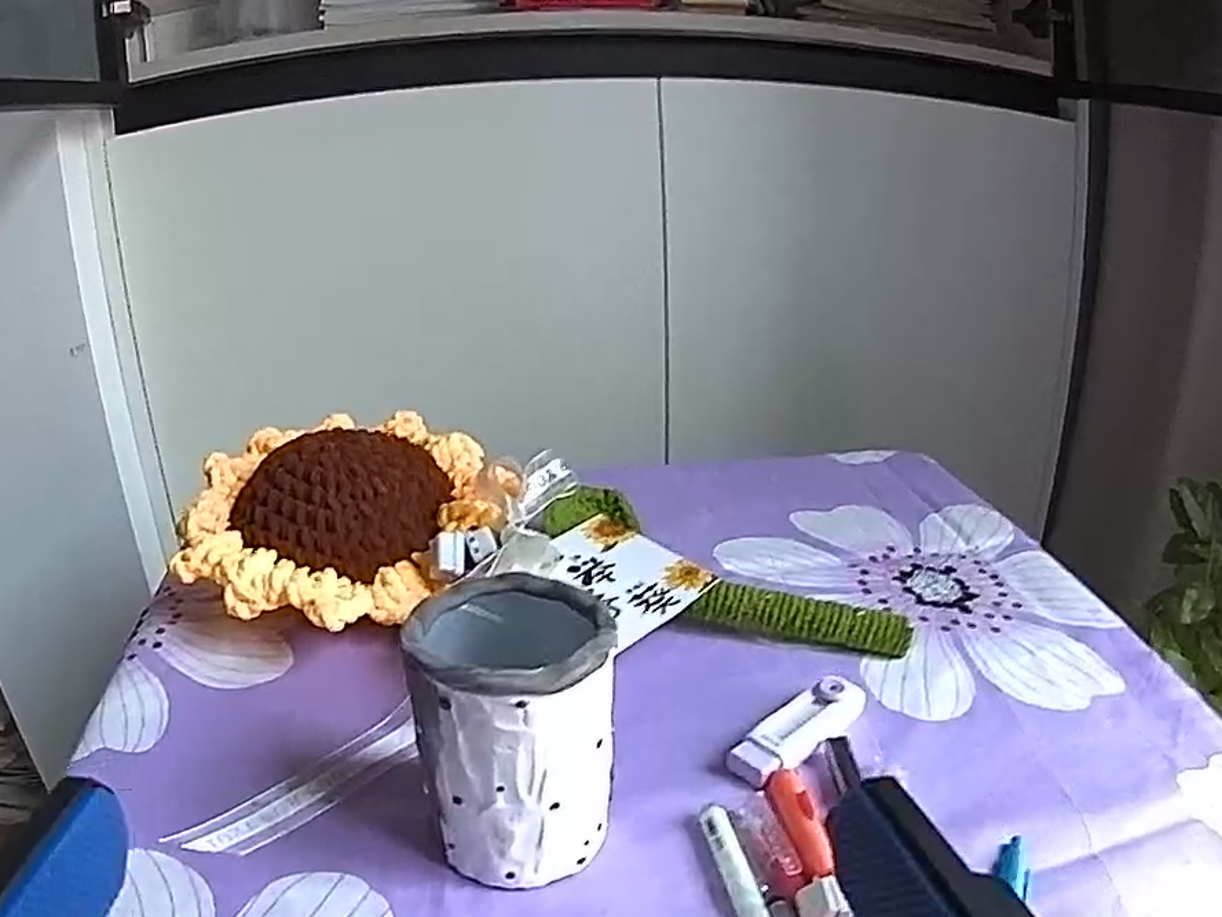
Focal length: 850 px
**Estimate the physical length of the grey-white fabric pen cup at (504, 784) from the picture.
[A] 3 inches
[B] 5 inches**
B

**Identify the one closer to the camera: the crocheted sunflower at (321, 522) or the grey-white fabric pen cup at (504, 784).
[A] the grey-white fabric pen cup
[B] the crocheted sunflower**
A

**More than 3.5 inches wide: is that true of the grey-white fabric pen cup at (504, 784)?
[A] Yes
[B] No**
B

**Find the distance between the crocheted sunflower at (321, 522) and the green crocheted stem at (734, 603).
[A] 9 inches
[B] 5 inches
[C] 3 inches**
A

